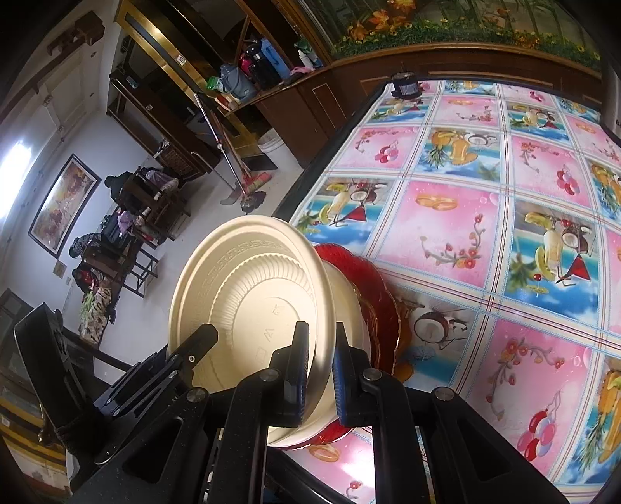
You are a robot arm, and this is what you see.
<question>what is distance of the spot at x=375, y=279 to the camera
Report lengths in cm.</question>
<answer>About 19.9 cm</answer>
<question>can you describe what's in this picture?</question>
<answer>a black gripper is at the rim of a cream-colored dish, with red dishware behind it on a table with a pink and blue patterned cloth, and a room with chairs, a framed picture and cleaning tools in the background.</answer>
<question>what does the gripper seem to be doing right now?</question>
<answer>holding a cream bowl or plate by its rim</answer>
<question>Would you say the point at x=206, y=193 lies more than 600 cm from where the camera is?</question>
<answer>No</answer>
<question>whats closer to the camera the table at x=466, y=233 or the cream plate at x=248, y=295</question>
<answer>The cream plate</answer>
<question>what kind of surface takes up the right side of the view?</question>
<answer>a table with a colorful patterned tablecloth</answer>
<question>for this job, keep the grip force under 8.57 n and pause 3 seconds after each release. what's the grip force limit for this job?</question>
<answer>8.57 n</answer>
<question>does the point at x=210, y=284 exceed 10 cm in distance from the camera</question>
<answer>Yes</answer>
